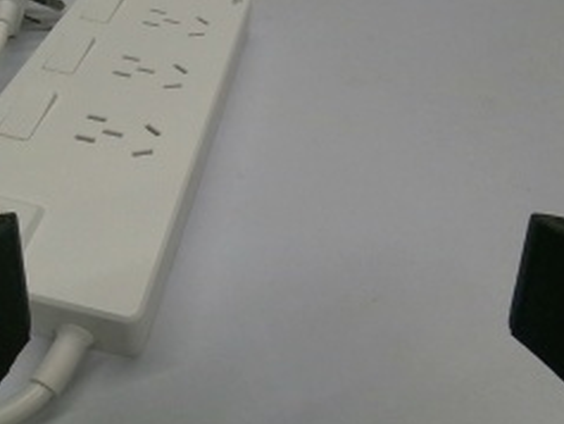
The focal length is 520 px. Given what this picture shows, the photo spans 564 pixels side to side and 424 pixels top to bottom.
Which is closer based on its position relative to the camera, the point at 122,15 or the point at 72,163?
the point at 72,163

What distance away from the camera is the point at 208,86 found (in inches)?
9.13

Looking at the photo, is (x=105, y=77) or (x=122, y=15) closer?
(x=105, y=77)

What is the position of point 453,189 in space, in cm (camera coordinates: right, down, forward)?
(8.1, -1.1, 25.4)

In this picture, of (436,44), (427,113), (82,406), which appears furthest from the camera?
(436,44)

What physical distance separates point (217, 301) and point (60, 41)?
14.3 cm

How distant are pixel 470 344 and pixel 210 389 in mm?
100

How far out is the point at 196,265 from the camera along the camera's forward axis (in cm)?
19.8

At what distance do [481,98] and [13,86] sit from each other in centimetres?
24.7

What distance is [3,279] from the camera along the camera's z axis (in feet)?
0.260

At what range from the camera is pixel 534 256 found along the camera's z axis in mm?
94

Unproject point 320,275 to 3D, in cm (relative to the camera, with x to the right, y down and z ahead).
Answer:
(1.5, 2.5, 20.7)

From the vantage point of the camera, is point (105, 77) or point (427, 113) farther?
point (427, 113)

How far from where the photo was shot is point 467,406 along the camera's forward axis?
18.4cm

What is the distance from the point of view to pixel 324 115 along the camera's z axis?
0.272 m

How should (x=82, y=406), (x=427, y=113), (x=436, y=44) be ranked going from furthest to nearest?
(x=436, y=44)
(x=427, y=113)
(x=82, y=406)

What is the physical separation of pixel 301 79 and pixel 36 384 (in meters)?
0.205

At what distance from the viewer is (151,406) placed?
0.161 metres

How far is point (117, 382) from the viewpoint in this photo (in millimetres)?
163

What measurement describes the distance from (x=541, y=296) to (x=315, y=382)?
0.333ft

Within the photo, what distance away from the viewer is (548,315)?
9.2cm

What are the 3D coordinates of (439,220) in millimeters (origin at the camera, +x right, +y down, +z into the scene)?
(70, 4, 239)

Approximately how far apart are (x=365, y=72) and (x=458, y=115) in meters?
0.056
